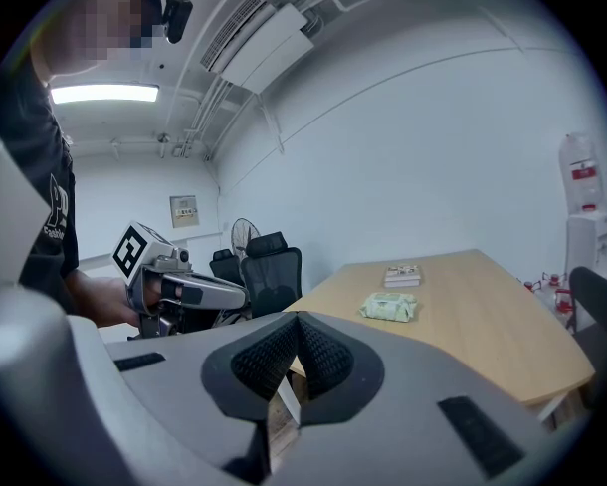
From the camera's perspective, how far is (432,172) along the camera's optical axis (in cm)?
78.1

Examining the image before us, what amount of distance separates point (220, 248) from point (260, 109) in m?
2.422

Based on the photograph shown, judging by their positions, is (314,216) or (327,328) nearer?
(327,328)

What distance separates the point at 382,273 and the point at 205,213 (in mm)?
2898

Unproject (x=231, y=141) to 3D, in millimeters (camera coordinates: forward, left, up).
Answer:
(2150, 1250, 1759)

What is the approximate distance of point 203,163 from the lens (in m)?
2.455

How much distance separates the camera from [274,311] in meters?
1.113

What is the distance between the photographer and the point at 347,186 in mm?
1179

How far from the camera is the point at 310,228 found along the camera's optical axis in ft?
4.867

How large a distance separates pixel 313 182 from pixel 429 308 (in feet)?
4.237

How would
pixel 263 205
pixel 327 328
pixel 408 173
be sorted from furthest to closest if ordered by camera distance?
pixel 263 205
pixel 408 173
pixel 327 328

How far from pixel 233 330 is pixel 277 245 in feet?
3.698

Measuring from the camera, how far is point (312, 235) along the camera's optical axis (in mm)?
1484

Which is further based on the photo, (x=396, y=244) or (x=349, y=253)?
(x=349, y=253)

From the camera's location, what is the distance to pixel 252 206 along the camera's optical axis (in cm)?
203.1

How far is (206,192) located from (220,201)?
0.327 metres

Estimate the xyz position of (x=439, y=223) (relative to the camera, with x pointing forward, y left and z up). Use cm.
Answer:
(81.4, -92.1, 12.6)

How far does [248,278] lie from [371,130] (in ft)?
5.111

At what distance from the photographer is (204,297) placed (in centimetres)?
14.8

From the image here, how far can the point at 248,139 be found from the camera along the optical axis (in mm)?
1873

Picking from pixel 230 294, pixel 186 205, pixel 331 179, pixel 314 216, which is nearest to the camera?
pixel 230 294

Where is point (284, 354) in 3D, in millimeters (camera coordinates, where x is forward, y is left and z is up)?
(88, 13, -76)
